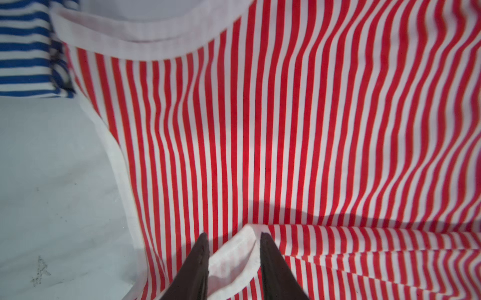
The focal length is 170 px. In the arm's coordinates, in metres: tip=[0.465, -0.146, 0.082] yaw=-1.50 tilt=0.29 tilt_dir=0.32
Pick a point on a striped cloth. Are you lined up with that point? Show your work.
Striped cloth: at (286, 114)
Going straight down, the gripper lands at: (242, 195)
Error right in the picture ≈ 0.035 m
Error up in the picture ≈ 0.067 m
Picture right, in the arm's axes = (cos(yaw), sin(yaw)) = (cos(-1.50), sin(-1.50)) = (0.071, -0.997)
Picture up, in the arm's axes = (-sin(yaw), cos(yaw)) = (0.997, 0.071)
Move = error right × picture right + error up × picture up = 0.035 × (0.071, -0.997) + 0.067 × (0.997, 0.071) = (0.069, -0.030) m
New position = tip + move = (0.465, -0.146) + (0.069, -0.030) = (0.534, -0.176) m
Distance to move = √(0.069² + (-0.030)²) = 0.075 m
Lined up (within 0.02 m)? 0.075 ≥ 0.02, so no
